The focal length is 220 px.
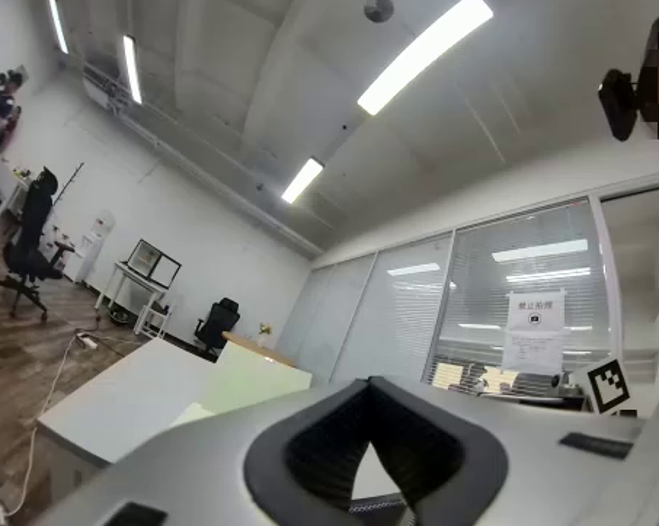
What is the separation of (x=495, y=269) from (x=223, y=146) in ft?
15.96

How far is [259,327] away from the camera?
152.95 inches

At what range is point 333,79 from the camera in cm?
219.8

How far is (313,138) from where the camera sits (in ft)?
10.28

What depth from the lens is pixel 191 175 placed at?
385.4 cm

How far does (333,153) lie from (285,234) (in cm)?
172.6

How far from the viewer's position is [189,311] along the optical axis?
3.47 m

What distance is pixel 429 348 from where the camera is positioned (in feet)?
4.39

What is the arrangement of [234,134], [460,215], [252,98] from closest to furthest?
[460,215], [252,98], [234,134]

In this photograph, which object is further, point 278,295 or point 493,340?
point 278,295

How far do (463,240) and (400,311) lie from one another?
0.81 metres

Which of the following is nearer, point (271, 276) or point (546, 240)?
point (546, 240)

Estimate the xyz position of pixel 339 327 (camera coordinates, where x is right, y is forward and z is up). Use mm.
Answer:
(108, 2424, -737)

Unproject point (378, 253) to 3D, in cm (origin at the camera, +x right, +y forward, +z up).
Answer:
(60.1, 261.8, 11.9)

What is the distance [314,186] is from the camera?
394.4 cm

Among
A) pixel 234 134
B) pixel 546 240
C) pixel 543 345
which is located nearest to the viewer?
pixel 543 345

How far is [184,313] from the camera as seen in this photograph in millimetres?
3428

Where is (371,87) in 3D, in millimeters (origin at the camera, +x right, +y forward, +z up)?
(282, 1401, 1339)

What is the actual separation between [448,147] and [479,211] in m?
1.15

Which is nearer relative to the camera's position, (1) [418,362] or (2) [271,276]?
(1) [418,362]

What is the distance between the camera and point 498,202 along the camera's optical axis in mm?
1482

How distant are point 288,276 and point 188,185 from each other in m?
2.65

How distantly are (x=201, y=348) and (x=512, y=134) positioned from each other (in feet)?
17.34
